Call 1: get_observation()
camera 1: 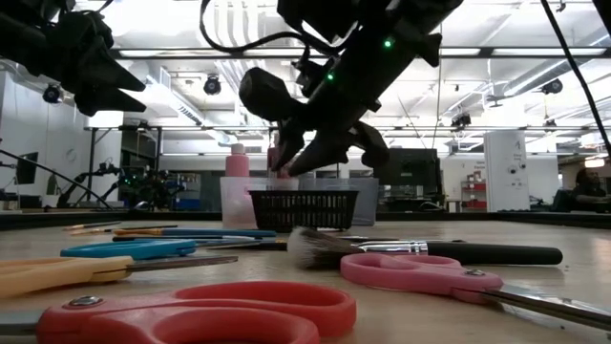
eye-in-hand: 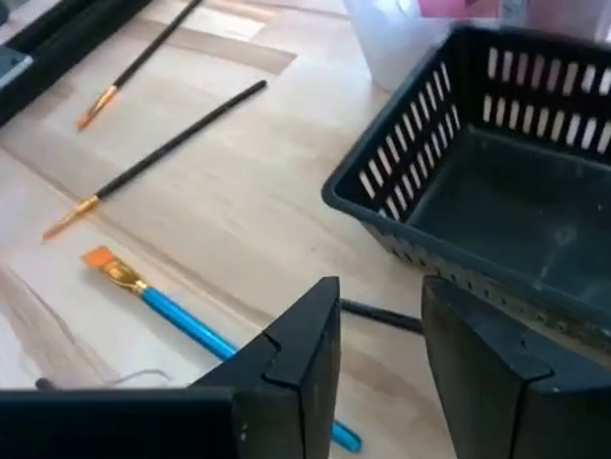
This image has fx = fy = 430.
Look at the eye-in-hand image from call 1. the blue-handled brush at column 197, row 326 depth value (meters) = 0.212
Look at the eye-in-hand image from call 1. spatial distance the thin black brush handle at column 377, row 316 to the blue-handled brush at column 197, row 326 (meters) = 0.087
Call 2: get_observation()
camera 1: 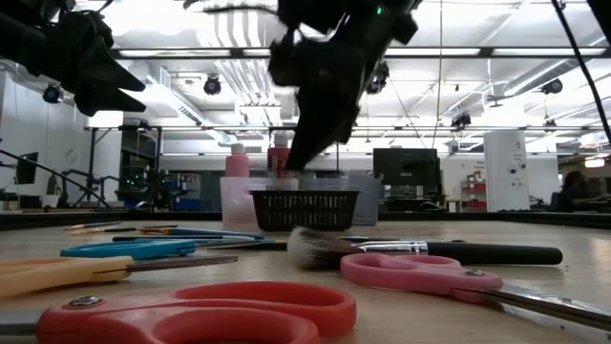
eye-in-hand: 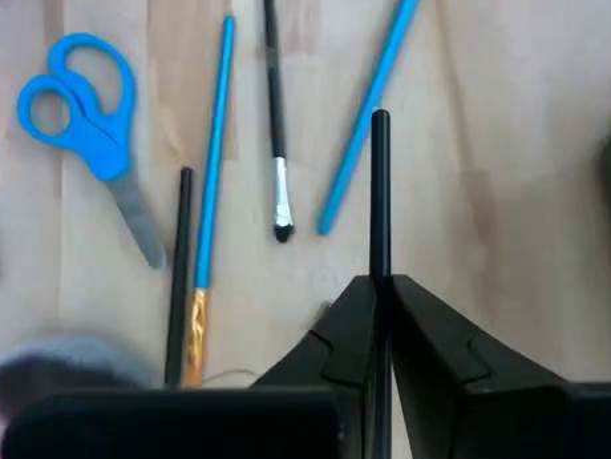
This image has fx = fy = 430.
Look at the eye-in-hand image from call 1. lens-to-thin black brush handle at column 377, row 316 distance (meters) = 0.189
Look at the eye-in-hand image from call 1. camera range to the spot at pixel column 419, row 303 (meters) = 0.188
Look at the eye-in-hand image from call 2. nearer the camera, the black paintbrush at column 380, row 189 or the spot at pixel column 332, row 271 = black paintbrush at column 380, row 189
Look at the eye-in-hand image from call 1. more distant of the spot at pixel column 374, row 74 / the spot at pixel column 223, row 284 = spot at pixel column 374, row 74
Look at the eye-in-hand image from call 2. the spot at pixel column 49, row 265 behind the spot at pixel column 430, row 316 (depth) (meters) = 0.130
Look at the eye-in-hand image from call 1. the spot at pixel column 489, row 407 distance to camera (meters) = 0.066
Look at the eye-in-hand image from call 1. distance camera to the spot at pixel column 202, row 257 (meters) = 0.242
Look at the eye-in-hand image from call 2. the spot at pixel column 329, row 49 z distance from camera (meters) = 0.203
